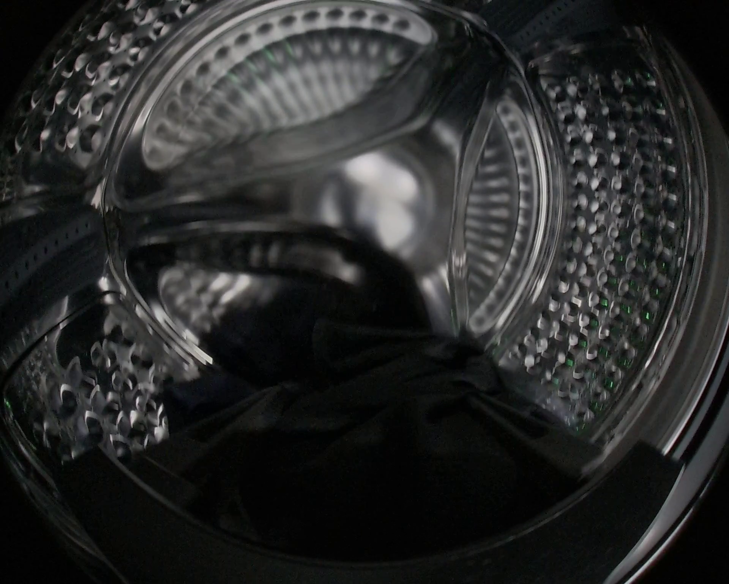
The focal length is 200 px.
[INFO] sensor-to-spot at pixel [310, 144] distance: 0.113 m
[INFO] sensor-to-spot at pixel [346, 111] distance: 0.100 m
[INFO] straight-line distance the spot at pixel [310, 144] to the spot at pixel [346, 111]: 0.033 m
